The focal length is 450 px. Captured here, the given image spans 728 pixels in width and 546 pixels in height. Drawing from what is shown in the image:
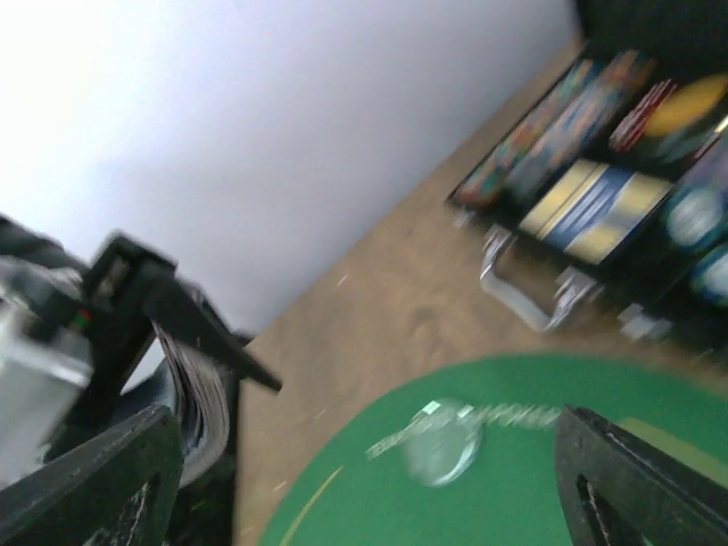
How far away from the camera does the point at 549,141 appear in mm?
388

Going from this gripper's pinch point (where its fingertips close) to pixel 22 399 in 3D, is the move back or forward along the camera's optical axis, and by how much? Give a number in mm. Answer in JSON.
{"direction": "forward", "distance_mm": 32}

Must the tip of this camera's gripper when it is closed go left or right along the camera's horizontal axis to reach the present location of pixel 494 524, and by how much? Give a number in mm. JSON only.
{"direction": "right", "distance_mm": 81}

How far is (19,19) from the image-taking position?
483 mm

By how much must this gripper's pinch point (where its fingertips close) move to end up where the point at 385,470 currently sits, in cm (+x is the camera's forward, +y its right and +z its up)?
(26.5, 1.8, -12.6)

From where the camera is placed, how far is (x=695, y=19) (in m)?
0.33

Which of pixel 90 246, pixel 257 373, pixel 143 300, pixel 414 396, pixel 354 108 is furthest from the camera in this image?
pixel 90 246

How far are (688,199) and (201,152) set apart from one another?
21.24 inches

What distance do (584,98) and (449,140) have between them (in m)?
0.26

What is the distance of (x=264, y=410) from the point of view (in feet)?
1.79

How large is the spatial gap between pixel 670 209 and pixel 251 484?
0.46 metres

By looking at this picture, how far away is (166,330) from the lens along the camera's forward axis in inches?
7.61

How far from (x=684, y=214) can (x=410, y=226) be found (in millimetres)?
312

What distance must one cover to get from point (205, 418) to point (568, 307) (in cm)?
24.8

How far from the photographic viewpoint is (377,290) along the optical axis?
52.5 centimetres

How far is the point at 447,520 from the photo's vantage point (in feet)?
0.98

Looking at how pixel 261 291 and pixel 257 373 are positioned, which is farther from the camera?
pixel 261 291

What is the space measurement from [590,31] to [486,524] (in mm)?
439

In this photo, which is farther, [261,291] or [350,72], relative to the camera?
[261,291]

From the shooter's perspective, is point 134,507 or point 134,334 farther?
point 134,334

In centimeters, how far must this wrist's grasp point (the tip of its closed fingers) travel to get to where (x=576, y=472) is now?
4.1

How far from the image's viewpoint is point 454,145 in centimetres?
64.7

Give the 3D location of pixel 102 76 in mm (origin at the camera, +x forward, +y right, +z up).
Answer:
(526, -310, 235)

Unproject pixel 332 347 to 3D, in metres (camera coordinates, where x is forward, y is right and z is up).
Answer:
(0.520, -0.034, -0.087)

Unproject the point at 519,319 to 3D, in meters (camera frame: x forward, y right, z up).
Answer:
(0.356, 0.127, -0.037)

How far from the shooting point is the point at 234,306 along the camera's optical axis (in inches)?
28.94

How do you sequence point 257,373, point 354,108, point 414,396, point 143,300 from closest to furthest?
point 143,300 → point 257,373 → point 414,396 → point 354,108
